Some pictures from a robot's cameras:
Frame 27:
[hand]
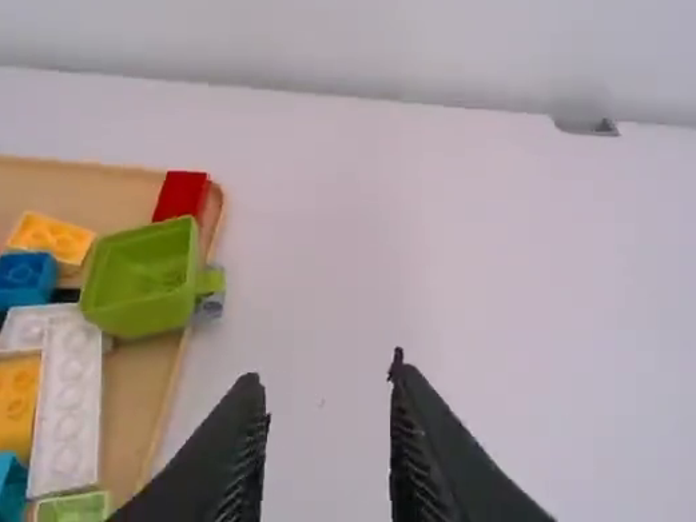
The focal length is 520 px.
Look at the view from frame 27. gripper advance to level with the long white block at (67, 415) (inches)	4.9
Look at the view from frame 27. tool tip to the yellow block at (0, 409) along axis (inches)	4.9
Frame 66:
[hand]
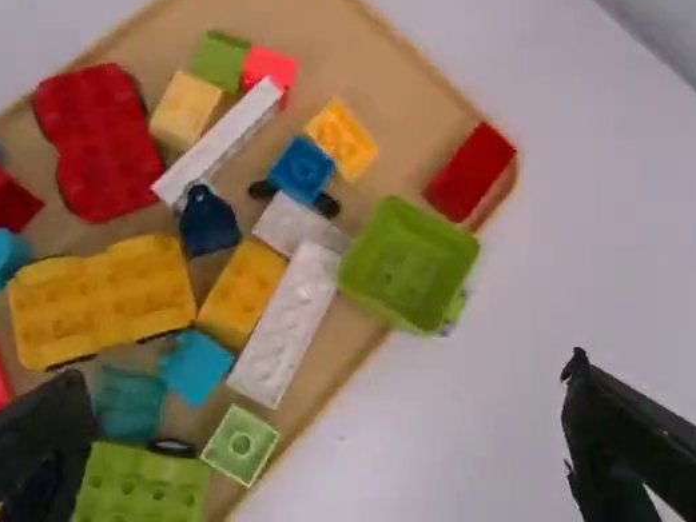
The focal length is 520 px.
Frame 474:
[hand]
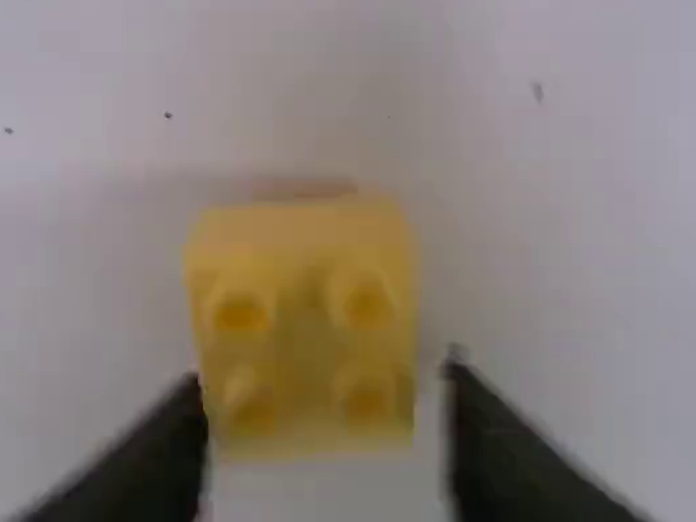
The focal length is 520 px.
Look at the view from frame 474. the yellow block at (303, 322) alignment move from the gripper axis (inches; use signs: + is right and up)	-0.1, 1.1
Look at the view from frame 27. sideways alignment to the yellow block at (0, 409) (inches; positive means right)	-6.7
